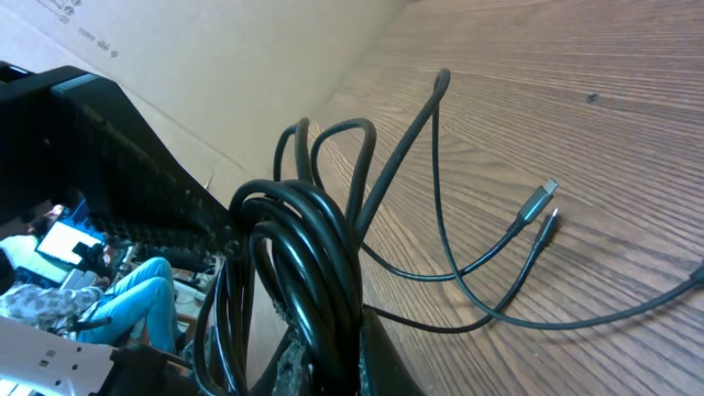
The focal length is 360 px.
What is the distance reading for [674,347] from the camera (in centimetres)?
19.2

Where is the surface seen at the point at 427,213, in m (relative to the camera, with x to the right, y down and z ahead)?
(0.088, 0.020, 0.401)

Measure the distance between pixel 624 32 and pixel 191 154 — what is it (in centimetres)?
88.1

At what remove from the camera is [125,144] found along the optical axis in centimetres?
12.0

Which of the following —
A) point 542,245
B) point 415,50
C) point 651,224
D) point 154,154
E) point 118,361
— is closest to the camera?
point 154,154

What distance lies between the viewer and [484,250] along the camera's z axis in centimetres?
31.7

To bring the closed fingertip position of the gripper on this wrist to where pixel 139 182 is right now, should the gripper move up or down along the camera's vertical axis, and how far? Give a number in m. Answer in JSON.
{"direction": "up", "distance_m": 0.040}

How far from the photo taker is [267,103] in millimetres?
920

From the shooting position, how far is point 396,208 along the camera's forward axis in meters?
0.449

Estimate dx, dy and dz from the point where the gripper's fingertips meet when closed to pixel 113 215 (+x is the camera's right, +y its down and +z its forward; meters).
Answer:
(-0.094, -0.027, 0.047)

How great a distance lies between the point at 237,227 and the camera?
12.4 cm

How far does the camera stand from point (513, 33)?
1.546 ft

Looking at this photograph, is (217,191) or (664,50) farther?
(217,191)

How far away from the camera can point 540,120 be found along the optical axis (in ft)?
1.155

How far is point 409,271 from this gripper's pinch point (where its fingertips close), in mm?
287

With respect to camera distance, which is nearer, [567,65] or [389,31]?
[567,65]

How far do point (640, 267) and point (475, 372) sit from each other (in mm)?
131

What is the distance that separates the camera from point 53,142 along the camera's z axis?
0.421 ft

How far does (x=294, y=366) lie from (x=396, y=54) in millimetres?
771

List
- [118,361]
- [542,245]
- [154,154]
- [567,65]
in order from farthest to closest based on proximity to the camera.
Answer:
[118,361] > [567,65] > [542,245] > [154,154]

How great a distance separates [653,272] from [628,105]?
0.148m

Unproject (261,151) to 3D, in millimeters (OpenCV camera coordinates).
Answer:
(-236, -121, 962)

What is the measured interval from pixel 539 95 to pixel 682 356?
267 mm

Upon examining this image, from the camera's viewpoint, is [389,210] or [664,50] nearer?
[664,50]

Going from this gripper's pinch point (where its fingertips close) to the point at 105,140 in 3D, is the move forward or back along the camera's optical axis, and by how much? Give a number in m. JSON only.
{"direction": "forward", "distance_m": 0.026}

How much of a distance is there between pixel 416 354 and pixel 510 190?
0.564 feet

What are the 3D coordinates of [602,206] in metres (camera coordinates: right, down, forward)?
(0.187, 0.007, 0.261)
